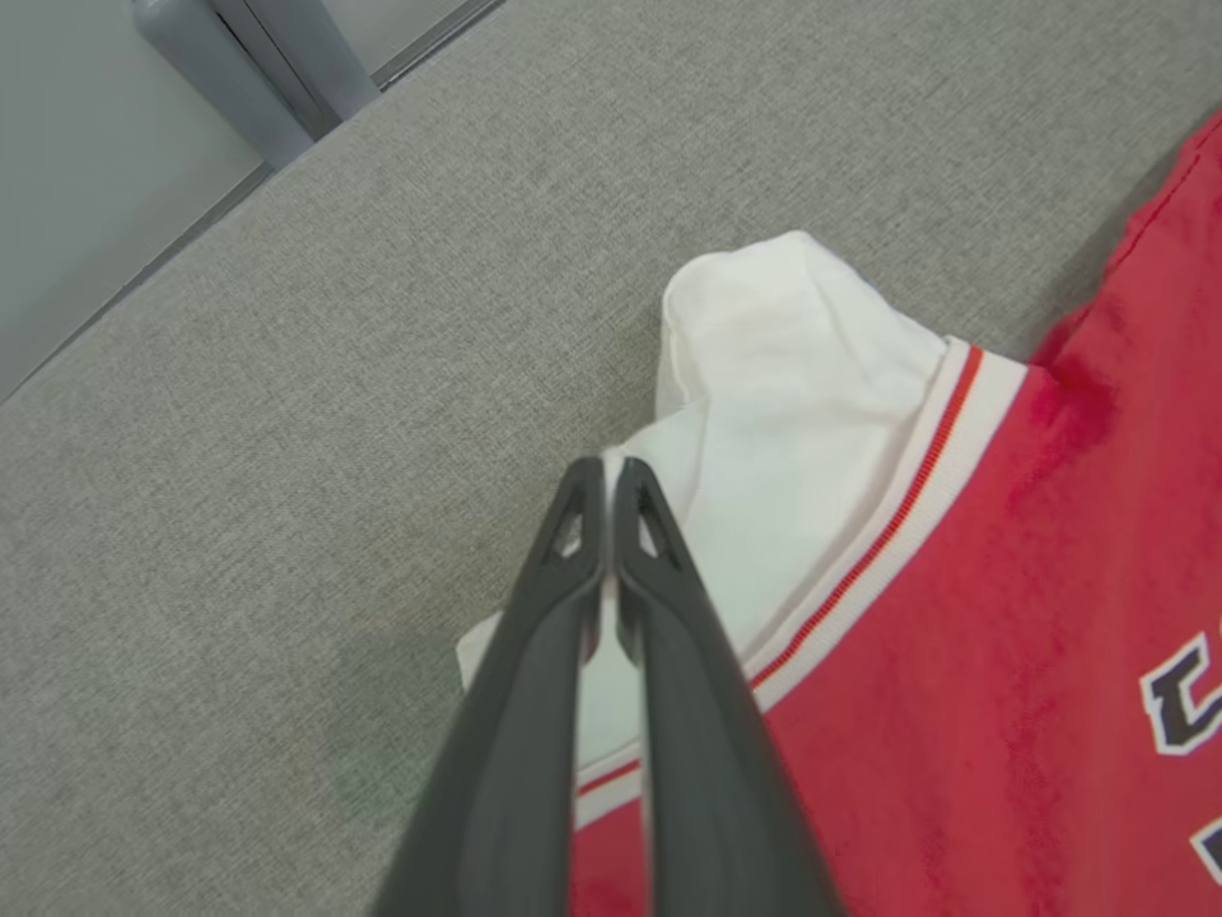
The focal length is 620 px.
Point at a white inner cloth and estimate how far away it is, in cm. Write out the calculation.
Pixel: (797, 364)
Edges: (661, 358), (866, 517)
Size in the image = √((866 − 661)² + (517 − 358)²) = 259 px
Actual size ≈ 6.1 cm
Distance = focal length × actual size ÷ size in the image = 620 × 6.1 ÷ 259 = 14.6 cm
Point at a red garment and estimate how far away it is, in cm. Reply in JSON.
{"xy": [1091, 730], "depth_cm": 13.9}
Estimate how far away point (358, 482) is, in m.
0.167
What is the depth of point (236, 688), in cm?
15.8
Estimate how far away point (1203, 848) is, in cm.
13.7
